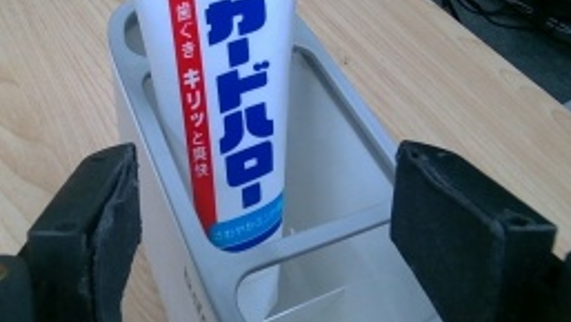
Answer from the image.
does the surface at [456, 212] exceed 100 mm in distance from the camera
No.
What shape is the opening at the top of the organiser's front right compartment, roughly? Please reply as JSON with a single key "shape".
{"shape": "rounded rectangle"}
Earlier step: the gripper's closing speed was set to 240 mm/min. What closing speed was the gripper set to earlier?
240 mm/min
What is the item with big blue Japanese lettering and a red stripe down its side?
A tube of toothpaste
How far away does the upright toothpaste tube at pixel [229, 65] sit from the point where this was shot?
138 mm.
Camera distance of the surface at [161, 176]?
140 mm.
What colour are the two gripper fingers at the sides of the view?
Black
